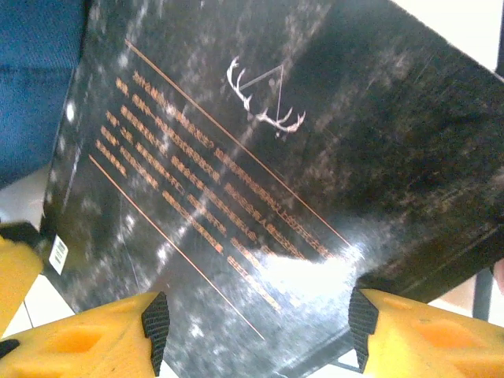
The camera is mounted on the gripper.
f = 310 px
As the gripper's camera sees it, which way, up or down, to aim at the dark book?
[A] up
[B] down
Answer: A
